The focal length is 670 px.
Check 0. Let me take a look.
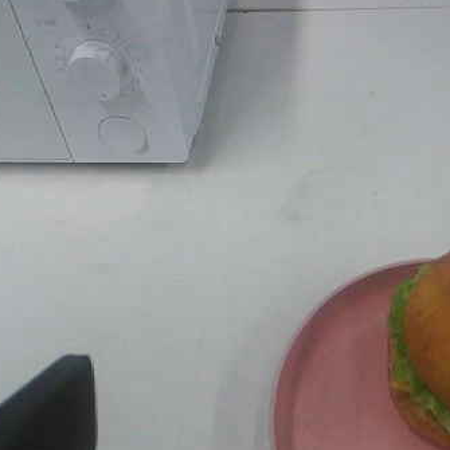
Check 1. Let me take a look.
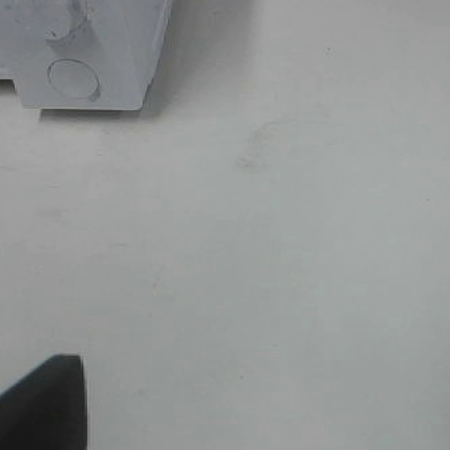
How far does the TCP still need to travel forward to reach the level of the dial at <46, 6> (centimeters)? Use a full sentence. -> Ignoring sideways offset, the dial at <46, 6> is ahead of the fingertips along the gripper's pointing direction by 35.4 cm.
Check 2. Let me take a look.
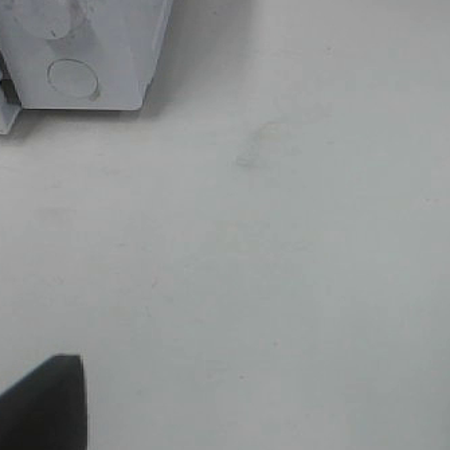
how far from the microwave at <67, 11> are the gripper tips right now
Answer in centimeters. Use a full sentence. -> The microwave at <67, 11> sits 38.4 cm from the gripper's fingertips.
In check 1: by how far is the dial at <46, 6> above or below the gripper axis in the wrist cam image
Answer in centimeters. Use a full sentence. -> Relative to where the jaws point in the wrist view, the dial at <46, 6> is 5.1 cm up.
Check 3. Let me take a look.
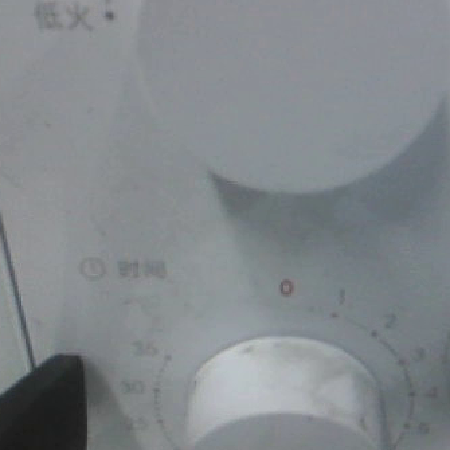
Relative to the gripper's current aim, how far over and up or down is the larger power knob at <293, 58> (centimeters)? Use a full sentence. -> Before approaching the larger power knob at <293, 58>, the arm must first move 0.1 cm right and 6.3 cm up.
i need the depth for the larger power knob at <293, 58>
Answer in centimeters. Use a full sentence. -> The larger power knob at <293, 58> sits 7.7 cm from the camera.
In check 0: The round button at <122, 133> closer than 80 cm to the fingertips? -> Yep.
